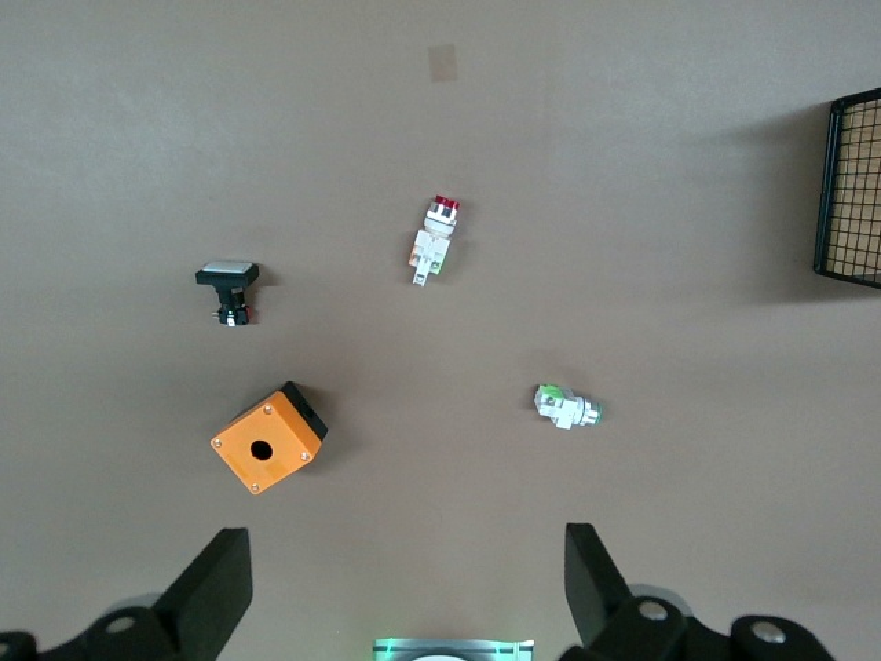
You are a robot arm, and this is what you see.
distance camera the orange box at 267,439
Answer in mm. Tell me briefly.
The depth of the orange box at 267,439 is 513 millimeters.

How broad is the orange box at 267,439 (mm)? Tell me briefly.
The span of the orange box at 267,439 from edge to edge is 95 millimeters.

